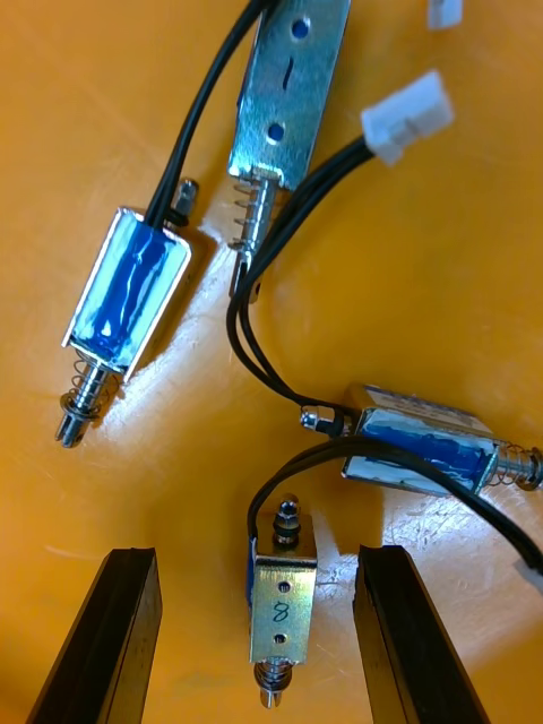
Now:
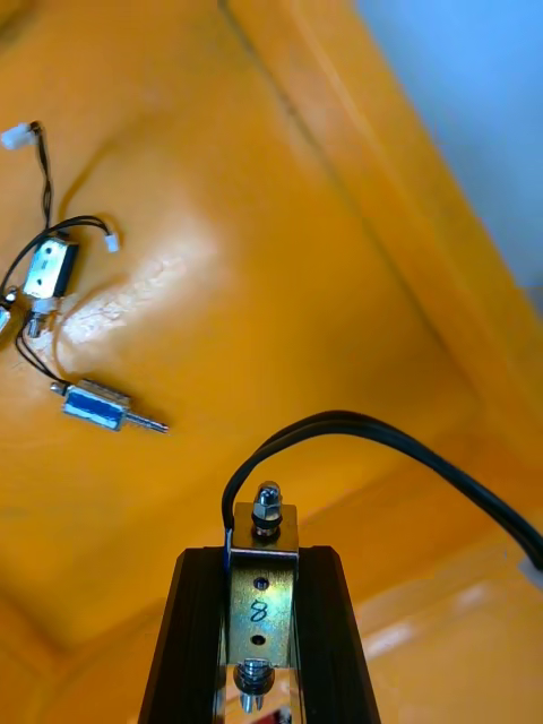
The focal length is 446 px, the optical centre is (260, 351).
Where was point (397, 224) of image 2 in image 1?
out of view
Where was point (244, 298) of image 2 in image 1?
out of view
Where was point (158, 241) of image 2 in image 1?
out of view
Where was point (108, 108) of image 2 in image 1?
out of view
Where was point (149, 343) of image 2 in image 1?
[520, 276]
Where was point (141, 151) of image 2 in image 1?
out of view
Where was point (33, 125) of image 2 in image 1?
out of view
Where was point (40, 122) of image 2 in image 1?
out of view
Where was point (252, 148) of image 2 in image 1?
out of view
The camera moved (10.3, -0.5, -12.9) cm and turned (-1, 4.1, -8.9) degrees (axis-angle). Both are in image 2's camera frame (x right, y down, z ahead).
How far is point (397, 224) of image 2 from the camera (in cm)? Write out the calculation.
In image 1: out of view, so can't triangulate
Depth ≈ 16.3 cm
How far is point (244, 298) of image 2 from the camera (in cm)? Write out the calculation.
In image 1: out of view, so can't triangulate
Depth ≈ 21.3 cm
